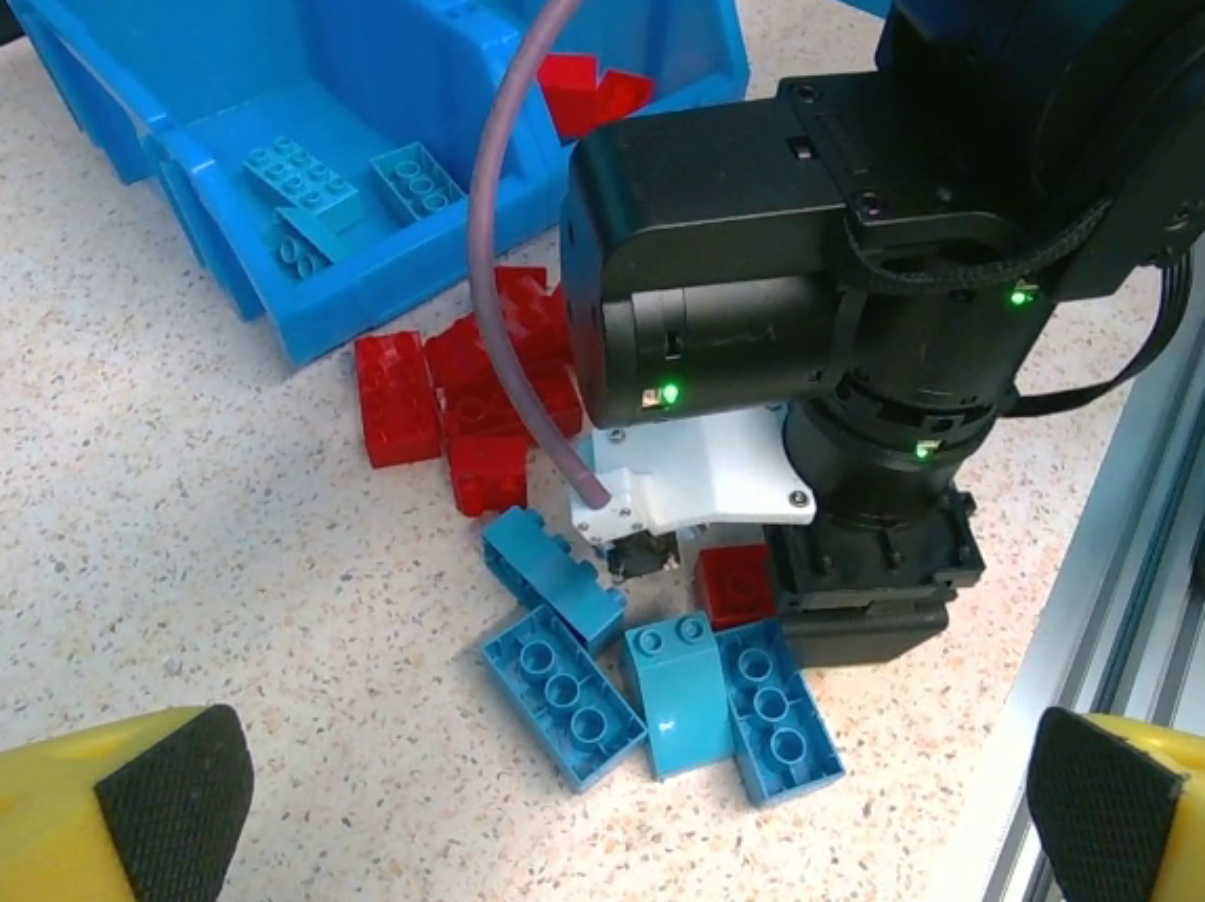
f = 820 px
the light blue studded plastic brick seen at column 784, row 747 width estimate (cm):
3.0
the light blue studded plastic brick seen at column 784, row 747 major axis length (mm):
62
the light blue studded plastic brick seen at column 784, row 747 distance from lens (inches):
11.8
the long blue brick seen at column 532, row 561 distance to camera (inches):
12.6
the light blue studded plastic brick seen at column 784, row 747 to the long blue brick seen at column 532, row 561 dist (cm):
11.7
